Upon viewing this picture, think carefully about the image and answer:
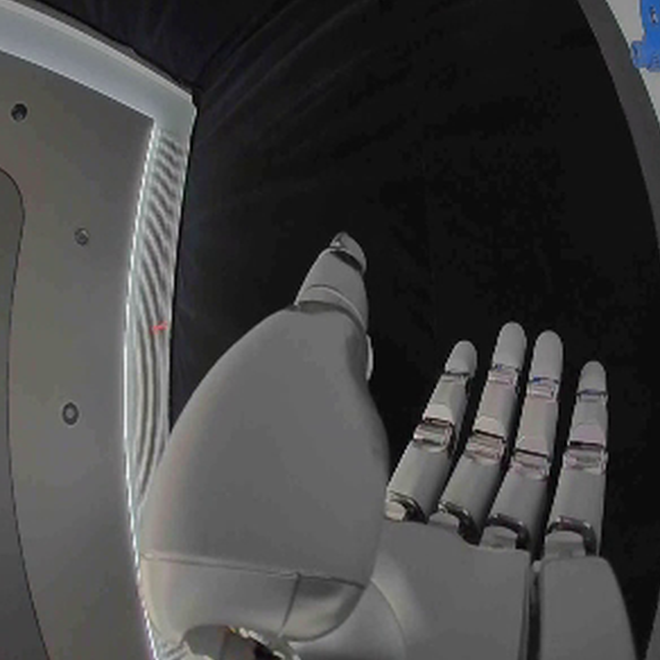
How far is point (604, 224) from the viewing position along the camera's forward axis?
34.4 cm

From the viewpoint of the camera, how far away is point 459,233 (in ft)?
1.61

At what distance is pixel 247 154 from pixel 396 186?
62.4 centimetres

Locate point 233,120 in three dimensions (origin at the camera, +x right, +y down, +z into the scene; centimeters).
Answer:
(-39.3, -66.0, 108.4)

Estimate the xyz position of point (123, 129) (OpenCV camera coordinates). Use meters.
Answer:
(-1.067, -0.804, 1.243)

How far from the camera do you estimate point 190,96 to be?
1438mm

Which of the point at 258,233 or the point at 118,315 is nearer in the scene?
the point at 258,233

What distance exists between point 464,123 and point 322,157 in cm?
36.4

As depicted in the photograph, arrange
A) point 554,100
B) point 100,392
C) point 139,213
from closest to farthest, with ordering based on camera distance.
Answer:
point 554,100 → point 100,392 → point 139,213

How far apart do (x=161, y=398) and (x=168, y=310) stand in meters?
0.30

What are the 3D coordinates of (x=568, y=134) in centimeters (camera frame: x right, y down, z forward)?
(40.6, -28.0, 38.5)

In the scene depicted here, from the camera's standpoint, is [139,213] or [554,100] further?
[139,213]

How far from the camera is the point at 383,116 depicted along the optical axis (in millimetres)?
623

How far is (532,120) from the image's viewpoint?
0.43 metres

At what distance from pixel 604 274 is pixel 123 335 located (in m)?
1.56

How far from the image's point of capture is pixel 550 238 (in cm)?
40.4

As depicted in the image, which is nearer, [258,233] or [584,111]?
[584,111]

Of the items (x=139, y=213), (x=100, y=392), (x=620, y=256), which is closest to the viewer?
(x=620, y=256)

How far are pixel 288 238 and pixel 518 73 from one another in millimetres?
613

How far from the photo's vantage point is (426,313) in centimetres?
51.7

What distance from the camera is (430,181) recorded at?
1.746 feet

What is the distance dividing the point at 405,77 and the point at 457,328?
0.49 m

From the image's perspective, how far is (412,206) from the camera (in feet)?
1.81
